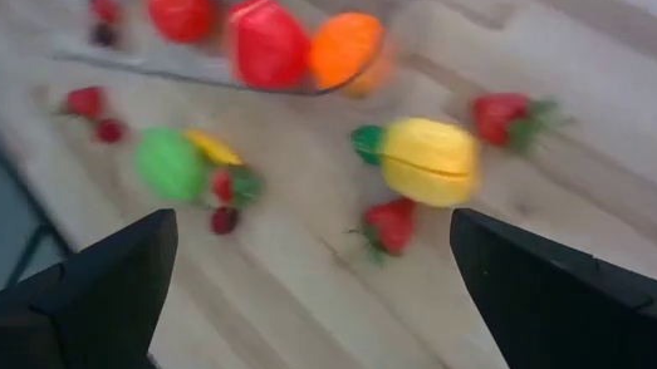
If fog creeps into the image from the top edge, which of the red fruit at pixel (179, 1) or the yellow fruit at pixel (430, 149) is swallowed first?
The red fruit.
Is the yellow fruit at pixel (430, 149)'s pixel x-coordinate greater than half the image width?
Yes.
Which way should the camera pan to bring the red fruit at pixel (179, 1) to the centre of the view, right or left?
Left.
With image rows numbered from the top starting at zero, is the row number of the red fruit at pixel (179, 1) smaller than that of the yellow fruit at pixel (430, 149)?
Yes.
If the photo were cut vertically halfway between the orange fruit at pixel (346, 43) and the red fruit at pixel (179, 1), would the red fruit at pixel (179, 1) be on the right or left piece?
Left.
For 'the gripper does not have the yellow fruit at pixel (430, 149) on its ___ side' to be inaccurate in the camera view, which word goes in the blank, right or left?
Right.
